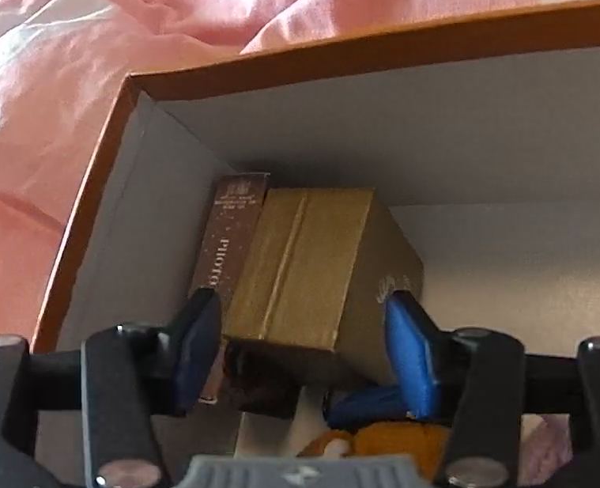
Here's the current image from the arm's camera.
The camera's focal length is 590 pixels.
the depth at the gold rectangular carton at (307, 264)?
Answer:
Around 8 inches.
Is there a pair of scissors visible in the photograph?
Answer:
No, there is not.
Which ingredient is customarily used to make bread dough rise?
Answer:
Yeast
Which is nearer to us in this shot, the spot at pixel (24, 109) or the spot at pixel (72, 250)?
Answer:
The spot at pixel (72, 250) is the nearer one.
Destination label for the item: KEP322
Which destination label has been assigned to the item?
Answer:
KEP322
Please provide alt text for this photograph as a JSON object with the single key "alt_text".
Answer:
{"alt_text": "A gripper with blue-padded fingers reaching towards a gold carton inside a larger open box."}
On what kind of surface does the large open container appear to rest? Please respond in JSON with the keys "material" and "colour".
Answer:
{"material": "fabric", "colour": "pink"}
